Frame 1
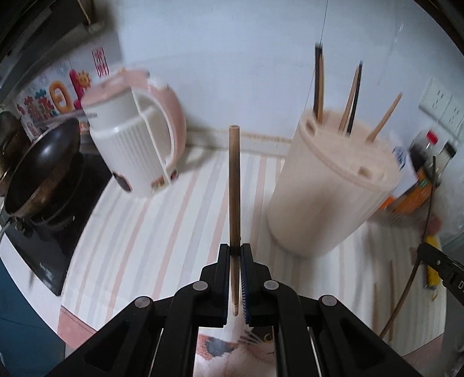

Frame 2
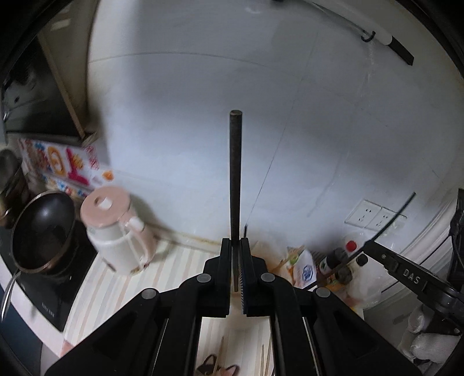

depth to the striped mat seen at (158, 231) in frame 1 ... 0.333 meters
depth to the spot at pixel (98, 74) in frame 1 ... 0.321 meters
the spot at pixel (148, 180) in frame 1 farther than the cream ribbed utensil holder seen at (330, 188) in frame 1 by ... 0.172 meters
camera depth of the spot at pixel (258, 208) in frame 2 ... 0.439 meters
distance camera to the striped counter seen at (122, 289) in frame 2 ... 0.385 meters
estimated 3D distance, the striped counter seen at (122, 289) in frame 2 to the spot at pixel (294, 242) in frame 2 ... 0.542 meters
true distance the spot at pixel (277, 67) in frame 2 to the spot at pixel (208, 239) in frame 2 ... 0.490 meters
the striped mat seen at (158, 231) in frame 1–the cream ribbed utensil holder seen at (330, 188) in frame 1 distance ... 0.299 meters
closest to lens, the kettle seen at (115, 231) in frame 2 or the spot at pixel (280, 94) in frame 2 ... the spot at pixel (280, 94) in frame 2
